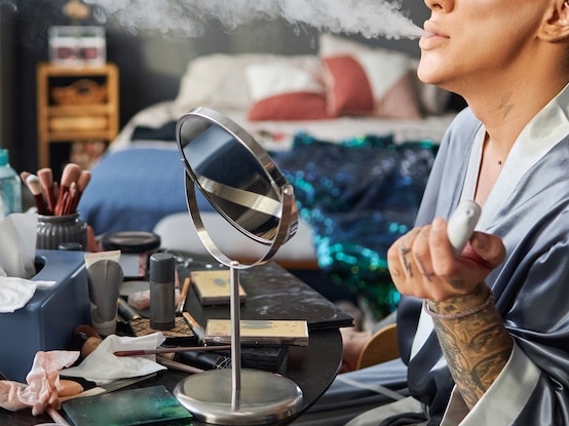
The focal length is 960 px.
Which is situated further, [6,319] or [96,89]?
[96,89]

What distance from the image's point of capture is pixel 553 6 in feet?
4.39

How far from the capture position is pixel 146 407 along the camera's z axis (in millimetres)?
1180

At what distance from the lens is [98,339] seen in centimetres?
138

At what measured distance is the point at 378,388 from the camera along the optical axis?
64.0 inches

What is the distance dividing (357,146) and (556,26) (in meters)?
2.67

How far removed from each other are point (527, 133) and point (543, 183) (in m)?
0.10

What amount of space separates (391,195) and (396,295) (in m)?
0.46

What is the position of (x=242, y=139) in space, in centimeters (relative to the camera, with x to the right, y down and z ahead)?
(-5, -9, 113)

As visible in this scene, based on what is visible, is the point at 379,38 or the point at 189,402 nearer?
the point at 189,402

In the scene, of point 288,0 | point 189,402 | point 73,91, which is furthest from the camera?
point 73,91

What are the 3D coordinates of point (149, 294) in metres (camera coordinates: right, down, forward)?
(-0.22, 0.13, 1.57)

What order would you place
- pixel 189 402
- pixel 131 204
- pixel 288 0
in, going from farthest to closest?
pixel 288 0 → pixel 131 204 → pixel 189 402

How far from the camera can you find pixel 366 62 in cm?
531

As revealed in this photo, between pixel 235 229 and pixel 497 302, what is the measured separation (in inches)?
14.4

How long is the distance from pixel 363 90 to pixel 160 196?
1.96 metres

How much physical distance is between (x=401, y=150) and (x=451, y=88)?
8.10 feet

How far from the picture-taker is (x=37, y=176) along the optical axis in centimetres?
167

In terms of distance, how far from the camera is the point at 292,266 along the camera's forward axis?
317cm

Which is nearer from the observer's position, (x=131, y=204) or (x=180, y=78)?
(x=131, y=204)

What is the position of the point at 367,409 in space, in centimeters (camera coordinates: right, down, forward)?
(13, 32, 158)

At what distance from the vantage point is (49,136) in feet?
18.7

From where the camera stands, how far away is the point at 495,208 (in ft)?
4.53
